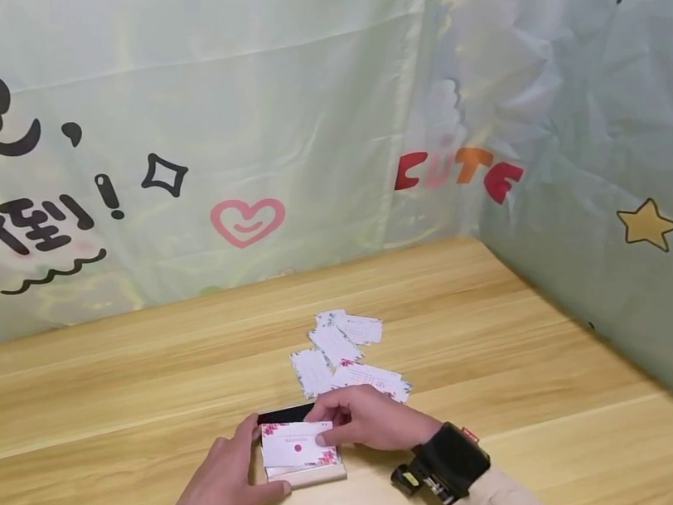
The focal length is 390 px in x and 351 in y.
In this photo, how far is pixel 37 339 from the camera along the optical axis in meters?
0.655

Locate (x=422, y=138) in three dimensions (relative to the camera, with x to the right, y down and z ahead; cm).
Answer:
(13.0, -20.0, 67.0)

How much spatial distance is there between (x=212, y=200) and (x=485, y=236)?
0.533 metres

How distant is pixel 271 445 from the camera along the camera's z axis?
1.558ft

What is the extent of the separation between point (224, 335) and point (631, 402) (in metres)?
0.563

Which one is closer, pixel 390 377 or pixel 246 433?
pixel 246 433

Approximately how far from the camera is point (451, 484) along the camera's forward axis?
40.3 cm

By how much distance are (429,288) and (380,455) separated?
0.348 m

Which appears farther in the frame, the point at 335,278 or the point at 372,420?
the point at 335,278

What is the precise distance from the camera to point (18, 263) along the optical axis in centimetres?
54.1

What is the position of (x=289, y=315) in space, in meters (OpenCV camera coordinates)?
(-0.085, 0.125, 0.693)

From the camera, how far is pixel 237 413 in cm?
53.1

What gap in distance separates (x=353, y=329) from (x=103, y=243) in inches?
17.46

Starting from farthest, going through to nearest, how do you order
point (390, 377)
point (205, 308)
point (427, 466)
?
1. point (205, 308)
2. point (390, 377)
3. point (427, 466)

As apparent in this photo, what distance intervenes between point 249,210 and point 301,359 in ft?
0.915

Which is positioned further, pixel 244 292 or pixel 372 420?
pixel 244 292

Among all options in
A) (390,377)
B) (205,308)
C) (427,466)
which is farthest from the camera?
(205,308)

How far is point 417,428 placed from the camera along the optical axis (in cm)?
43.6

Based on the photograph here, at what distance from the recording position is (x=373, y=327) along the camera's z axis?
0.666 metres

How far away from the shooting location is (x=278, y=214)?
65.5 centimetres

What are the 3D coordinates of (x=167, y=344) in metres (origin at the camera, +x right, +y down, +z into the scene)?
(-0.297, 0.182, 0.640)

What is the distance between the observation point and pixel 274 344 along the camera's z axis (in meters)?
0.635

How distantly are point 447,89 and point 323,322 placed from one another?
446 mm
